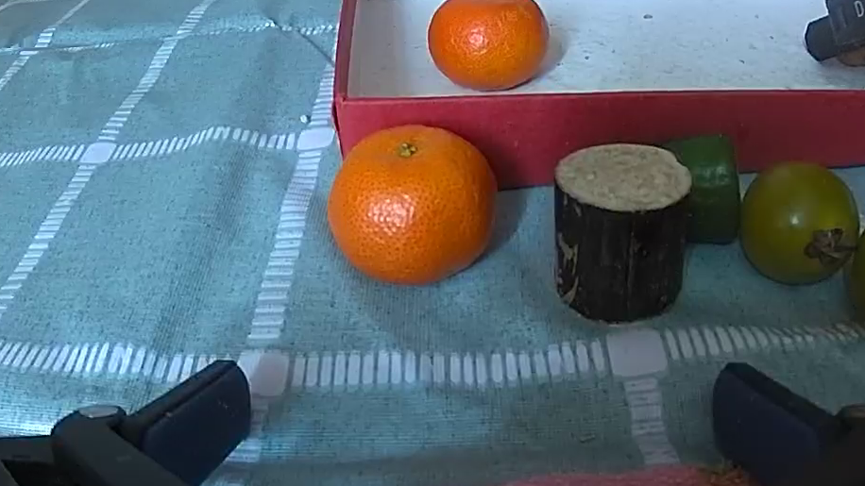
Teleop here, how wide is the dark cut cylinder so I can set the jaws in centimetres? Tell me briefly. Probably around 3.2 cm.
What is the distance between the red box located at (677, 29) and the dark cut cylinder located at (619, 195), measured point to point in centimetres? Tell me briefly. Somewhere around 19.2 cm.
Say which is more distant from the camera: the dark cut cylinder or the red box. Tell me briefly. The red box is the farther one.
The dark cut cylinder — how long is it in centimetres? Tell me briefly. It comes to about 4.6 cm.
